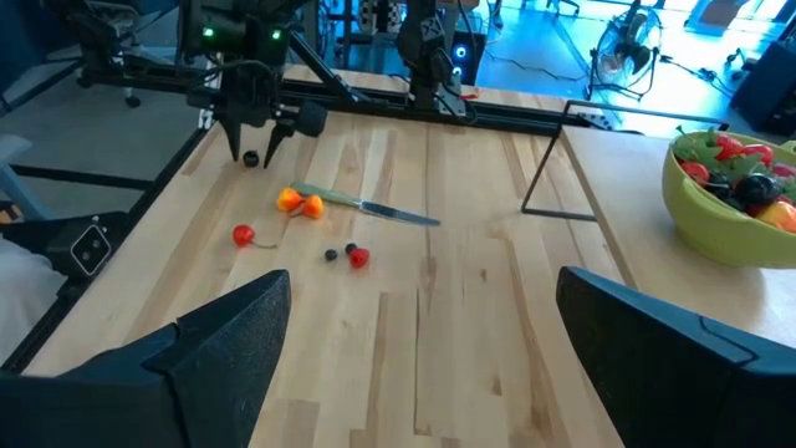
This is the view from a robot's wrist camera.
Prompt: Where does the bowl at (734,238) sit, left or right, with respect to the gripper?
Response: For the bowl at (734,238), it's right.

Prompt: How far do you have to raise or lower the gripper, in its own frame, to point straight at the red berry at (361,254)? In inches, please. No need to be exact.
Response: You'd move 6 inches down.

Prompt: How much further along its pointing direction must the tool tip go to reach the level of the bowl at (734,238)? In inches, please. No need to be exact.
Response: 7 inches.

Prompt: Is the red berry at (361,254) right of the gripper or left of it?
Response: Left for the red berry at (361,254).

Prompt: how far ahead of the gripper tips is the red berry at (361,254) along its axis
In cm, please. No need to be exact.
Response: 35 centimeters or so.

